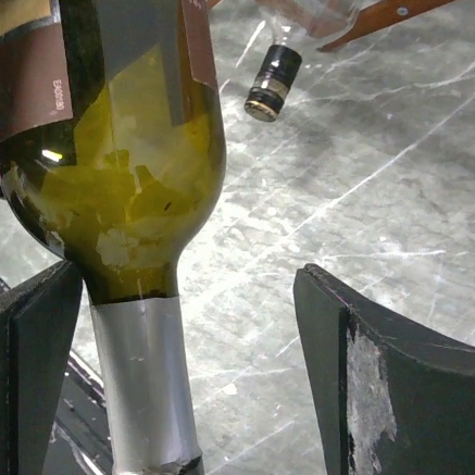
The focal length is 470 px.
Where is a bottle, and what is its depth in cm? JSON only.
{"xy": [103, 77], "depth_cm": 12.7}
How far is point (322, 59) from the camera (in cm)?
44.8
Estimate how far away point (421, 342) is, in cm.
8.0
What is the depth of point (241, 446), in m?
0.391
